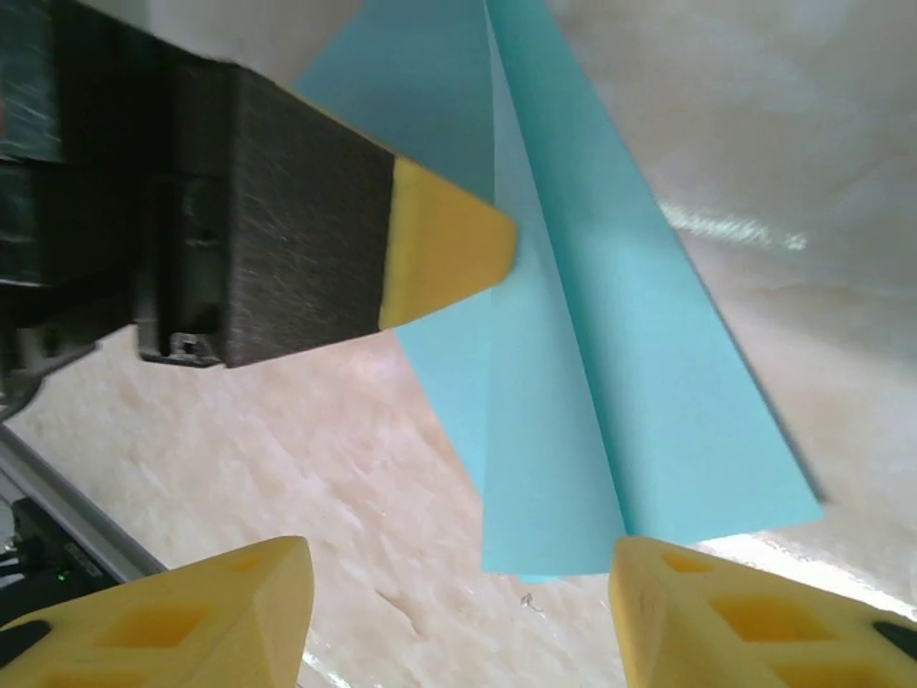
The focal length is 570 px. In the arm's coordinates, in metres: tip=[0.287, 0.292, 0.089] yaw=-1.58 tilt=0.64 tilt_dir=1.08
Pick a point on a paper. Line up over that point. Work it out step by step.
Paper: pixel (591, 386)
Where the gripper would land: (617, 432)
Gap right in the picture ~ -0.009 m
Gap up in the picture ~ 0.012 m
Picture right, in the arm's axes = (cos(yaw), sin(yaw)) = (cos(-1.58), sin(-1.58)) = (-0.009, -1.000)
Picture up, in the arm's axes = (-sin(yaw), cos(yaw)) = (1.000, -0.009)
Move = gap right * picture right + gap up * picture up = -0.009 * (-0.009, -1.000) + 0.012 * (1.000, -0.009) = (0.012, 0.009) m
Goal = tip + move = (0.287, 0.292) + (0.012, 0.009) = (0.299, 0.301) m
Distance to move = sqrt(0.012**2 + 0.009**2) = 0.015 m
Already lined up (within 0.02 m)? 0.015 < 0.02, so yes
